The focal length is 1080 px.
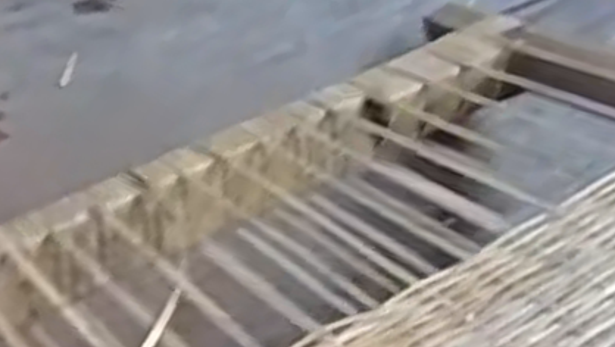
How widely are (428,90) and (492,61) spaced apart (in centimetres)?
8.8

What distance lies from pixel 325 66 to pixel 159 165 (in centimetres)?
37.9

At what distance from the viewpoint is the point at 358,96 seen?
3.683ft

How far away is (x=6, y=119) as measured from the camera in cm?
120.5

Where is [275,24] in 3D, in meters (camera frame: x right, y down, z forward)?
(-0.040, -0.186, 1.346)

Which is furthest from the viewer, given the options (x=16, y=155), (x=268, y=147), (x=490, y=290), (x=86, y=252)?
(x=16, y=155)

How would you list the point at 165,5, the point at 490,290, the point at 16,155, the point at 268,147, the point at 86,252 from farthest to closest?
the point at 165,5, the point at 16,155, the point at 268,147, the point at 86,252, the point at 490,290

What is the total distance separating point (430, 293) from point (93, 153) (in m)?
0.573

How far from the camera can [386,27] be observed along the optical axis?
4.473ft

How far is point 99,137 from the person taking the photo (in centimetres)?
125.3

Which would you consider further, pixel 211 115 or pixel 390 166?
pixel 211 115

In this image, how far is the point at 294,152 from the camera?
40.29 inches

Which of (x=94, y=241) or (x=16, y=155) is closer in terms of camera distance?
(x=94, y=241)

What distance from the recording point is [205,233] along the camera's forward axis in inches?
38.16

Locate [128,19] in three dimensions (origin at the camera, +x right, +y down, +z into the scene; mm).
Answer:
(-216, -186, 1306)

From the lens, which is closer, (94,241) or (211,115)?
(94,241)

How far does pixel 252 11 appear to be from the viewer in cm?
135.3

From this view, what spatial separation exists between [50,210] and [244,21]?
0.450 meters

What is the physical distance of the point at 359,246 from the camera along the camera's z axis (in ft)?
3.229

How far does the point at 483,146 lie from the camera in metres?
1.056

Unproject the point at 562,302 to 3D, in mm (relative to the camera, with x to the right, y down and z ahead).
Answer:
(178, 90, 760)

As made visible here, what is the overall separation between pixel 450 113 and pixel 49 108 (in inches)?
18.27

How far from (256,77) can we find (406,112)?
0.301 meters
